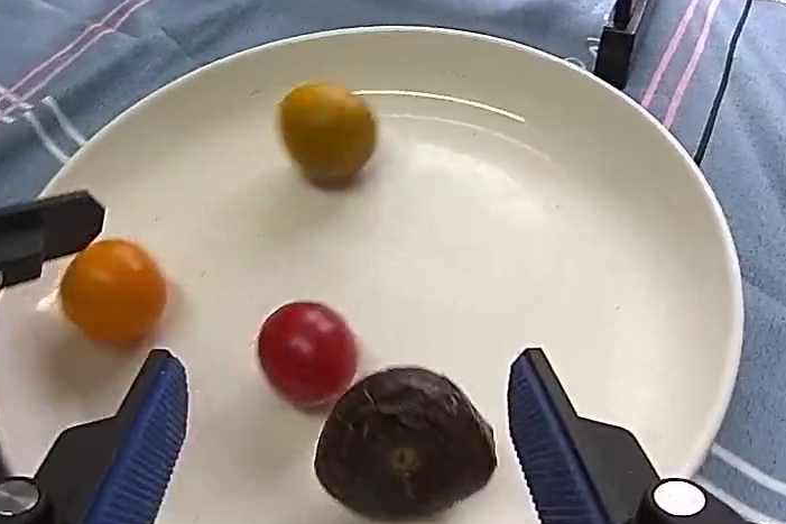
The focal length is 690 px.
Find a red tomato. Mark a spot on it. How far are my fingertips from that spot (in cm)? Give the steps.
Where the fingertips would meet: pixel (356, 378), depth ≈ 12.9 cm
Red tomato: pixel (307, 354), depth ≈ 19.7 cm
Forward = object depth - fingertip depth = 19.7 - 12.9 = 6.8 cm
Right of the fingertips ≈ -1.4 cm
Down from the fingertips ≈ 1.2 cm
Distance = √(forward² + right² + down²) = √(6.8² + (-1.4)² + 1.2²) = 7.0 cm
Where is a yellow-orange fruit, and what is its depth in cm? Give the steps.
Location: (326, 135)
Edge pixels: (278, 106), (370, 159)
Span in the image = √((370 - 278)² + (159 - 106)²) = 106 px
Physical span ≈ 4.2 cm
Depth = focal length × physical span / span in the image = 690 × 4.2 / 106 = 27.3 cm
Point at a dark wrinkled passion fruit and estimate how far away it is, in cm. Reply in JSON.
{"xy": [405, 460], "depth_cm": 16.6}
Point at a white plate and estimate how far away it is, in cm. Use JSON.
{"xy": [627, 211], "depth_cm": 24.0}
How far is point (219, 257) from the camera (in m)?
0.262
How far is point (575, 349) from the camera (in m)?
0.212
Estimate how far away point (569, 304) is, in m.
0.225
